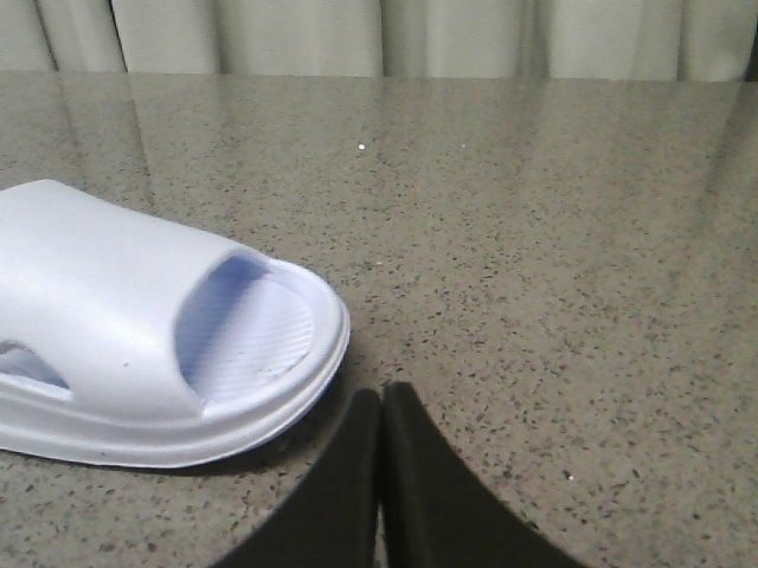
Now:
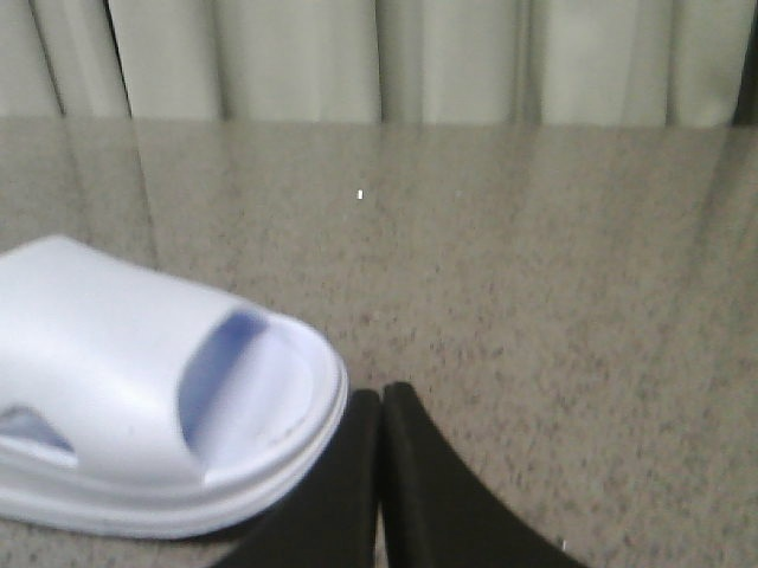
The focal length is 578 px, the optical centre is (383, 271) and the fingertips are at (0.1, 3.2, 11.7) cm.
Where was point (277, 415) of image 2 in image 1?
[277, 353]
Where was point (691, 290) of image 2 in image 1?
[702, 238]
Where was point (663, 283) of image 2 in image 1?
[674, 231]
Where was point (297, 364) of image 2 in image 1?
[298, 306]
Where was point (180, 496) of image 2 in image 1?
[179, 429]
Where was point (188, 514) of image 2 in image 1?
[187, 446]
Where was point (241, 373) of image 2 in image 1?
[239, 313]
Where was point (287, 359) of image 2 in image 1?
[287, 301]
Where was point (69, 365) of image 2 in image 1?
[63, 303]
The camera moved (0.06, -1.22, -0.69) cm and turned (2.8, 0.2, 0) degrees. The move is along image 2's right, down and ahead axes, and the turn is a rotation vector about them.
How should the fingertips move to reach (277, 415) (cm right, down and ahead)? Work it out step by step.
In image 1: (277, 353)
Lens distortion: small
With the camera's turn undone = (277, 353) rotated by (-2.8, -0.2, 0) degrees = (274, 382)
Disparity in y = 382 - 415 = -33 px
Pixels from centre = 382 - 271 = 111 px
Depth = (focal length · move down - pixels from centre · move ahead) / disparity = (578 · (-1.22) - 111 · (-0.69)) / (-33) = (-705.16 - (-76.59)) / (-33) = -628.57 / (-33) = 19.0 cm
Right of the camera = (x - centre x) · depth / focal length = (277 - 383) · 19.0 / 578 = -3.5 cm
Down from the camera = (y - centre y) · depth / focal length = (415 - 271) · 19.0 / 578 = 4.7 cm
Offset = (right, down, depth) - fingertips = (-3.5, 4.7, 19.0) - (0.1, 3.2, 11.7) = (-3.6, 1.5, 7.3) cm
Would closing now pinch that exact spot? no
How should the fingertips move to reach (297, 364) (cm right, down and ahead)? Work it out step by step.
In image 1: (298, 306)
Lens distortion: small
With the camera's turn undone = (298, 306) rotated by (-2.8, -0.2, 0) degrees = (296, 334)
Disparity in y = 334 - 364 = -30 px
Pixels from centre = 334 - 271 = 63 px
Depth = (focal length · move down - pixels from centre · move ahead) / disparity = (578 · (-1.22) - 63 · (-0.69)) / (-30) = (-705.16 - (-43.47)) / (-30) = -661.69 / (-30) = 22.1 cm
Right of the camera = (x - centre x) · depth / focal length = (297 - 383) · 22.1 / 578 = -3.3 cm
Down from the camera = (y - centre y) · depth / focal length = (364 - 271) · 22.1 / 578 = 3.6 cm
Offset = (right, down, depth) - fingertips = (-3.3, 3.6, 22.1) - (0.1, 3.2, 11.7) = (-3.4, 0.4, 10.4) cm
Would closing now pinch that exact spot? no
